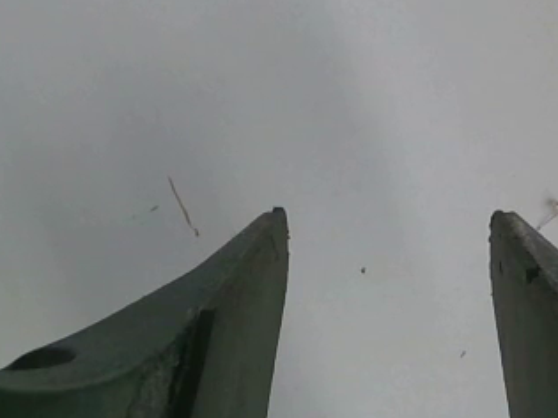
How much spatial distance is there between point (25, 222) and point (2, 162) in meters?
0.025

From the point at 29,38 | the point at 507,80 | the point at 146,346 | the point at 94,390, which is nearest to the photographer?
the point at 94,390

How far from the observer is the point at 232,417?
107 mm

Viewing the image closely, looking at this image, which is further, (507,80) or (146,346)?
(507,80)

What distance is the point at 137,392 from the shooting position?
0.070 m

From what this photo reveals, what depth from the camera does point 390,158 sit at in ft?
0.891

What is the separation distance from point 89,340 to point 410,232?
0.198 meters

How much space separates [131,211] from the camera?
28.4 centimetres

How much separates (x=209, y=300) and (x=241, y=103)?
7.28 inches

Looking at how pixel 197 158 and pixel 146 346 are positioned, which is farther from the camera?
pixel 197 158

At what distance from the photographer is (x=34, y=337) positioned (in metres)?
0.291

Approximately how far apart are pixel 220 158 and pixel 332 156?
44 mm

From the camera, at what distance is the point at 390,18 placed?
26.8 centimetres

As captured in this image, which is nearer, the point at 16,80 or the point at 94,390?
the point at 94,390

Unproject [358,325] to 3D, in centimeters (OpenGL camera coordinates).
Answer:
(3.2, -4.6, -27.7)

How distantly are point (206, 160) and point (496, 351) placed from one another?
138 mm

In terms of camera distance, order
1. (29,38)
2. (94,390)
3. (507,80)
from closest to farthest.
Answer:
(94,390)
(507,80)
(29,38)

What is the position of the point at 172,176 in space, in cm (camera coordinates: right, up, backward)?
(-4.1, 1.3, -28.2)

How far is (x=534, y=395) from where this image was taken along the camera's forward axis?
0.106 metres

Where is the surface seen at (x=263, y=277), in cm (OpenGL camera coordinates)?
(-0.2, -1.2, -12.8)

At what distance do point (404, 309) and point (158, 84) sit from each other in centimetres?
13.2

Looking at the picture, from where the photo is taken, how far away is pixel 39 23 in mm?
284

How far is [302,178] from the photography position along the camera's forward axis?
276 mm
